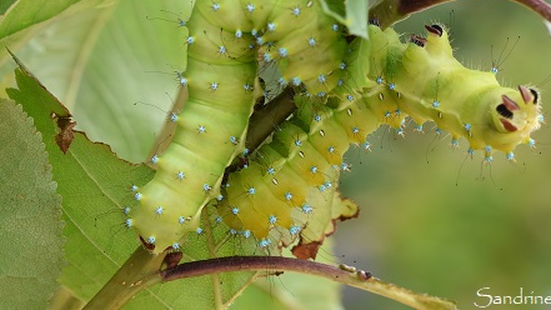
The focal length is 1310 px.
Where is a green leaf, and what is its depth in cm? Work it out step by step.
Position in the image: (105, 216)
Opposite edges: (8, 89), (203, 306)
Size in the image = √((203 - 8)² + (306 - 89)²) = 292 px
Real size ≈ 5.5 cm
Depth = focal length × real size / size in the image = 1310 × 5.5 / 292 = 24.7 cm
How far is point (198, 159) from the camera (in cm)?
22.4
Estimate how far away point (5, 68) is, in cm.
29.6
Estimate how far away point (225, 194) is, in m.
0.234
